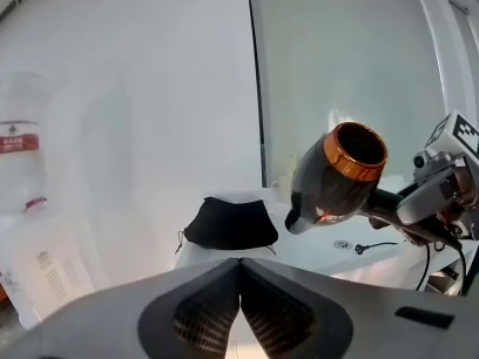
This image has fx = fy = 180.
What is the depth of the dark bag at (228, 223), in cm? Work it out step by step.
Real span ≈ 23.7 cm
Opposite edges: (192, 221), (275, 227)
Span in the image = √((275 − 192)² + (227 − 221)²) = 83 px
Depth = focal length × real span ÷ span in the image = 180 × 23.7 ÷ 83 = 51.4 cm
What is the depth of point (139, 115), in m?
0.701
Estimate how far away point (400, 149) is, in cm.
87.3
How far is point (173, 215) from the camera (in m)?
0.745
